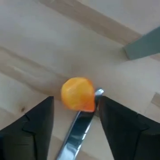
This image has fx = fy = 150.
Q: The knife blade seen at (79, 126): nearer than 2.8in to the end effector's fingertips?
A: Yes
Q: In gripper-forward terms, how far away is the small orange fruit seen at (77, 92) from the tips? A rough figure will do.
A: 1cm
